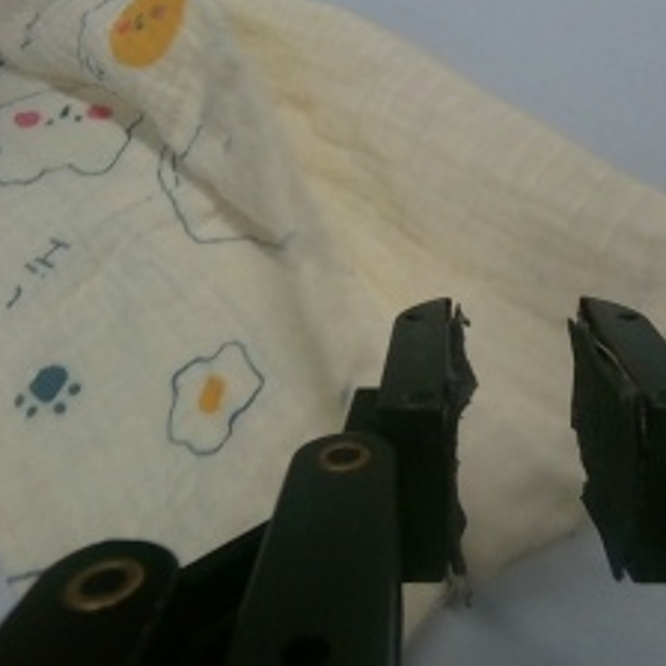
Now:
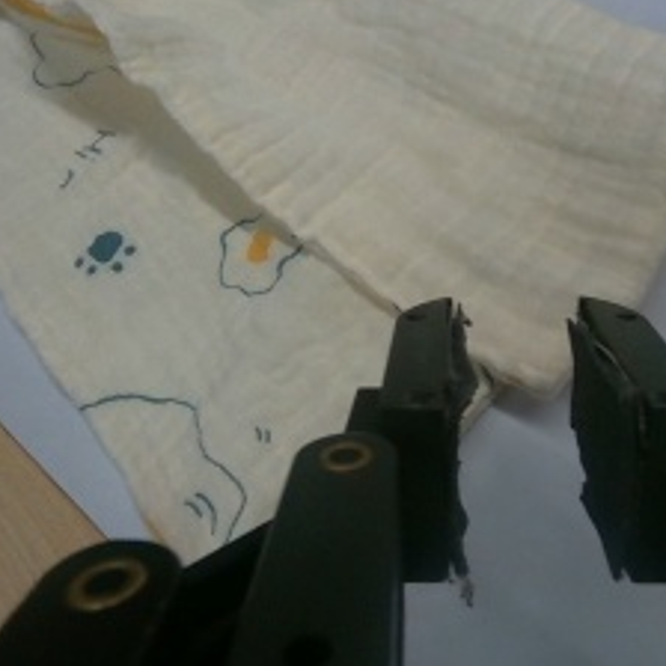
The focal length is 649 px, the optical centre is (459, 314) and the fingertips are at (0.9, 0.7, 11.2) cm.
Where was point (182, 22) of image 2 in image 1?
[153, 116]
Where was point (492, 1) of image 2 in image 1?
[468, 134]
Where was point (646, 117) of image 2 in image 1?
[627, 293]
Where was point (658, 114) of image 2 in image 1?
[639, 293]
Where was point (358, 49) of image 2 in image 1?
[330, 170]
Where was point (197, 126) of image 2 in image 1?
[162, 238]
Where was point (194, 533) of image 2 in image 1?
out of view
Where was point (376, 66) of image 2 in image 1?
[348, 193]
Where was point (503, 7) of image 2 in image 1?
[480, 143]
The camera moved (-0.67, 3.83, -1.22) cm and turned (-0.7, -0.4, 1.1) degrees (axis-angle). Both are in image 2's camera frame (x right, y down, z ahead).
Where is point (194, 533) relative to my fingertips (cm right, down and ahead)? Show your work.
Same point in image 1: out of view, so can't triangulate
Depth ≈ 13.6 cm
Right of the camera = (x − centre x) × depth ÷ focal length = (194 − 459) × 13.6 ÷ 649 = -5.6 cm
Down from the camera = (y − centre y) × depth ÷ focal length = (533 − 314) × 13.6 ÷ 649 = 4.6 cm
From the fingertips = (right, down, depth) − fingertips = (-5.6, 4.6, 13.6) − (0.9, 0.7, 11.2) = (-6.5, 3.9, 2.4) cm
Between the fingers? no
